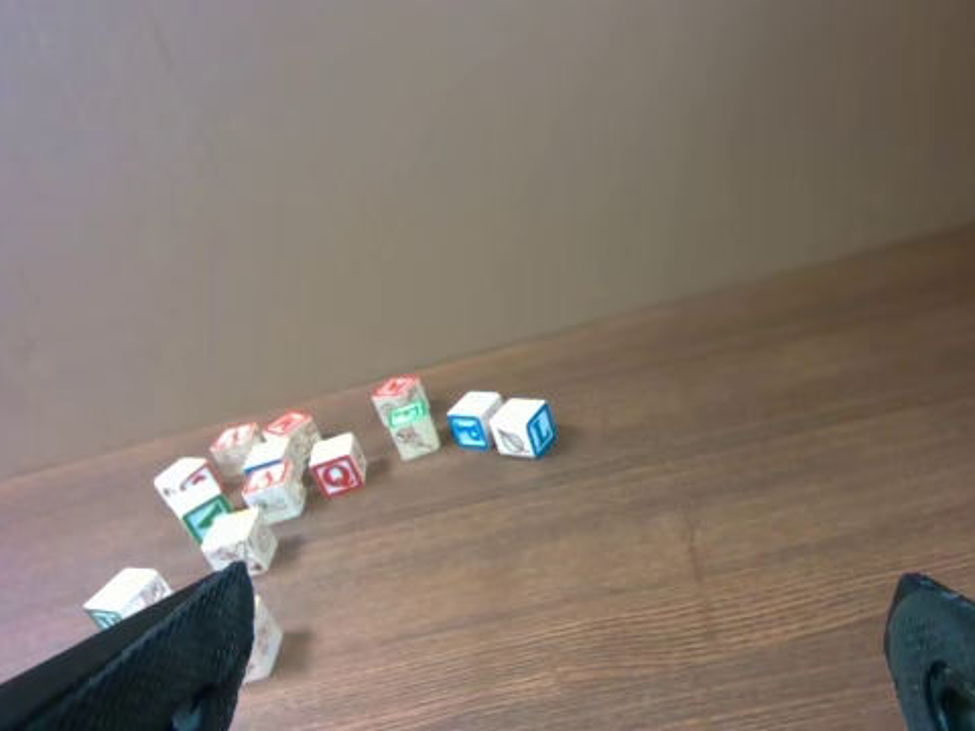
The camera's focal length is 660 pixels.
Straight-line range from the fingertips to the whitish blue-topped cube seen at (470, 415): 39 centimeters.
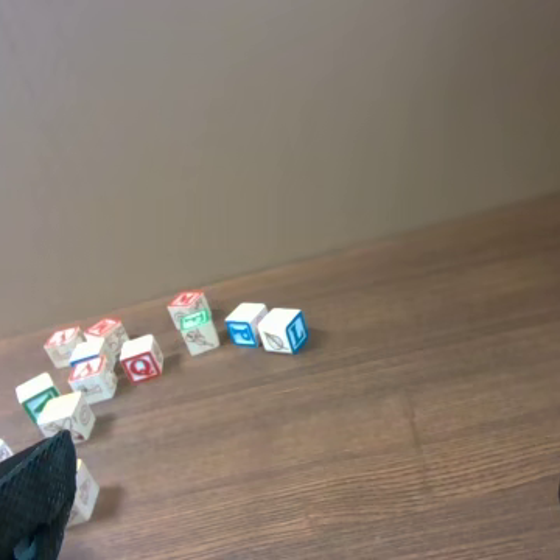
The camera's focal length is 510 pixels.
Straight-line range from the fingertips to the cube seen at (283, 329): 35 centimeters.
